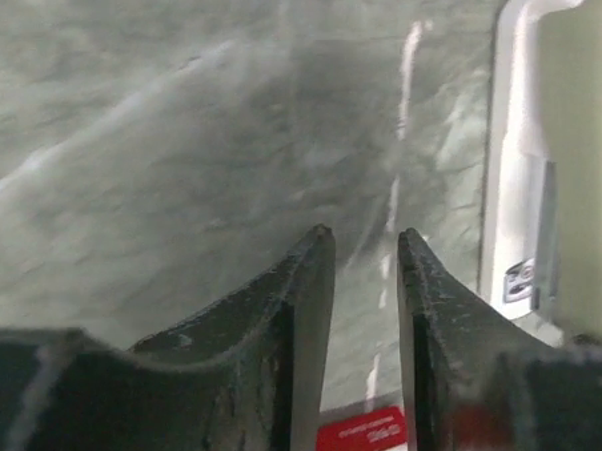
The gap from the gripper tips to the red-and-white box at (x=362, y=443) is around 2.7 inches.
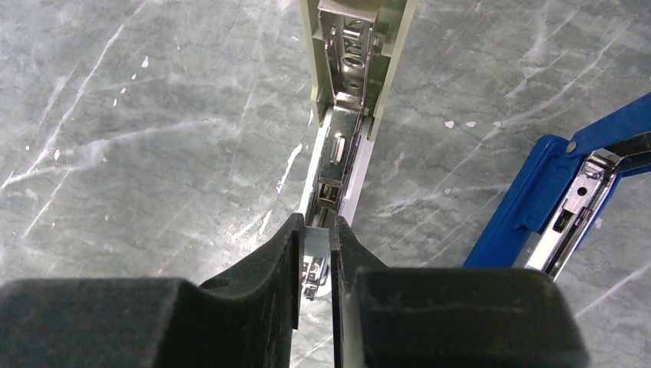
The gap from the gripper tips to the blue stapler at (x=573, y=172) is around 4.5 inches.
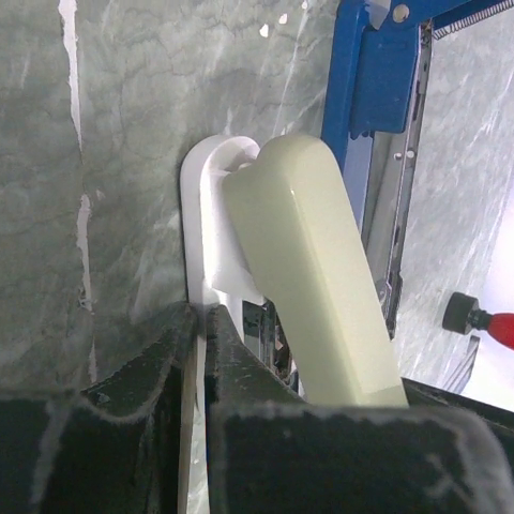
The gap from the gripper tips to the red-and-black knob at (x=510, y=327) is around 15.7 inches.
